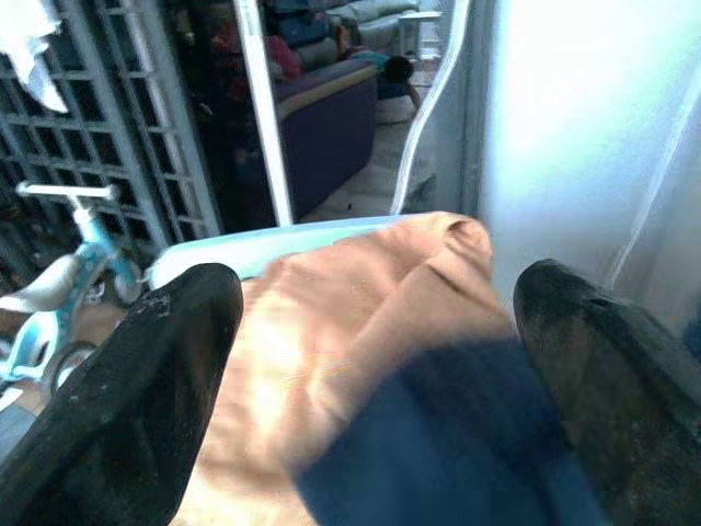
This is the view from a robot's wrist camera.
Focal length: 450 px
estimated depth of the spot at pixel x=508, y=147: 82 cm
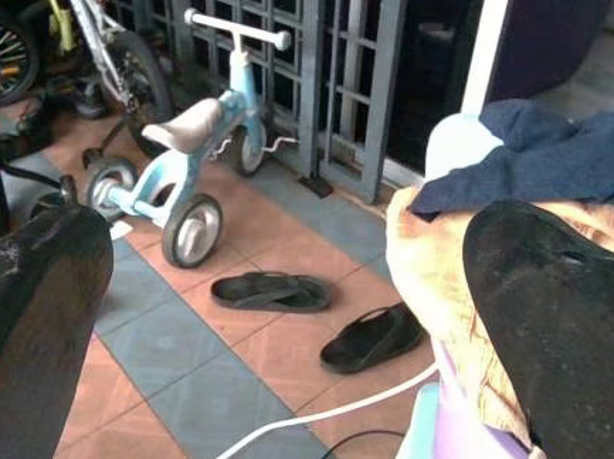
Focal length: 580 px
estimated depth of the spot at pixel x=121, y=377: 103 cm
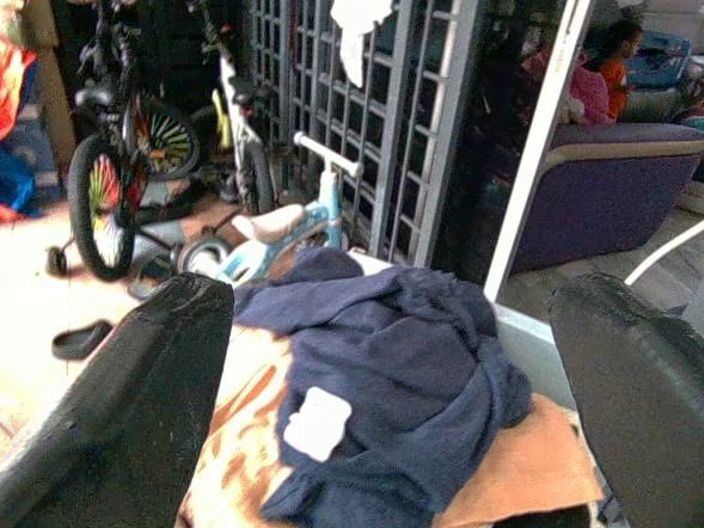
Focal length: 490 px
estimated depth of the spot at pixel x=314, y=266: 42 cm
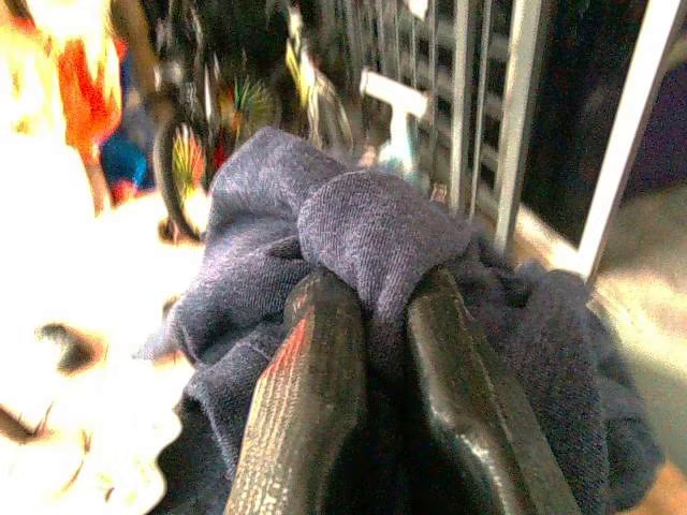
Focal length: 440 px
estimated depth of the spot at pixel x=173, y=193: 113 cm
